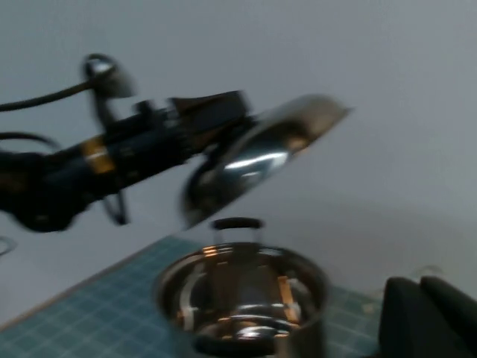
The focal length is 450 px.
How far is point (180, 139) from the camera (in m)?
0.393
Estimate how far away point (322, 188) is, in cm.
78.3
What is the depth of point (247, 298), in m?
0.687
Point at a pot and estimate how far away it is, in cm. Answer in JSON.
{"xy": [242, 300], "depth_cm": 68.7}
